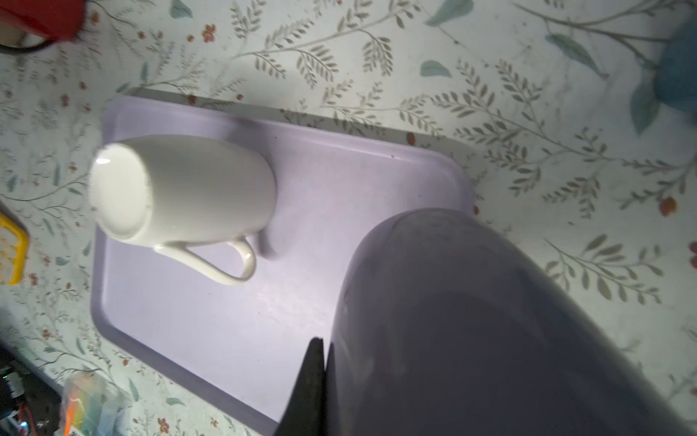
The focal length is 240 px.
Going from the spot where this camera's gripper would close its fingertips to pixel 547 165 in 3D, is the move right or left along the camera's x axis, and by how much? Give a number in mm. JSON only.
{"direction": "right", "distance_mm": 142}

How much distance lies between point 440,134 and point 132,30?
1.120ft

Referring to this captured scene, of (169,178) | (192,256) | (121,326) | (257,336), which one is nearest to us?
(169,178)

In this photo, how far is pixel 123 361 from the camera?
1.013 ft

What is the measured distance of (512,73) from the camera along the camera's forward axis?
0.165 meters

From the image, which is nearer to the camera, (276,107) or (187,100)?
(276,107)

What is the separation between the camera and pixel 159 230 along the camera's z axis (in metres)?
0.143

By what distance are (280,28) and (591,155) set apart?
250 millimetres

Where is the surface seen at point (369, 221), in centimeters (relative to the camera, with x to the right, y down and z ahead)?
(2.7, 0.6, 19.8)

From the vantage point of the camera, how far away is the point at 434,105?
0.592 ft

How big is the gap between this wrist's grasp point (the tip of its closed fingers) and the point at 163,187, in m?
0.123

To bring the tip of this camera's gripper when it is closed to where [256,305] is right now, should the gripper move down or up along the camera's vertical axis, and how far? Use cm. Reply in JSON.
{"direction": "down", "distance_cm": 3.4}

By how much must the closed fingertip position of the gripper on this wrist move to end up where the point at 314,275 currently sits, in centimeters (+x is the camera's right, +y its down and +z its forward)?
(-1.9, 0.1, 12.2)

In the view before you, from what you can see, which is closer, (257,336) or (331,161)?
(331,161)

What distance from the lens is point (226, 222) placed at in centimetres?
18.3

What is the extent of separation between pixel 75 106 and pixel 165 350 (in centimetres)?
30.4

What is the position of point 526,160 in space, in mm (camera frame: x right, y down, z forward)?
(129, -33, 165)

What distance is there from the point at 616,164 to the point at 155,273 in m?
0.409

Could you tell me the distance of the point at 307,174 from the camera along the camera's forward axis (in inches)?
8.34

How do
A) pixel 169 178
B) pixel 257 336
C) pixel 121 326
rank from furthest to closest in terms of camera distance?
pixel 121 326 > pixel 257 336 > pixel 169 178

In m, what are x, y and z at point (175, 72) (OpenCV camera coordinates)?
(-0.167, -0.137, 0.254)

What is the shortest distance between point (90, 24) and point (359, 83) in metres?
0.340

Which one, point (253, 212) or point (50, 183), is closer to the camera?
point (253, 212)

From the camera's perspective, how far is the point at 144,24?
0.262 metres

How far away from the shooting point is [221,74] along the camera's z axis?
23.6 cm

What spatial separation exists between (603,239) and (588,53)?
11.0cm

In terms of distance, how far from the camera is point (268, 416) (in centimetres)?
24.1
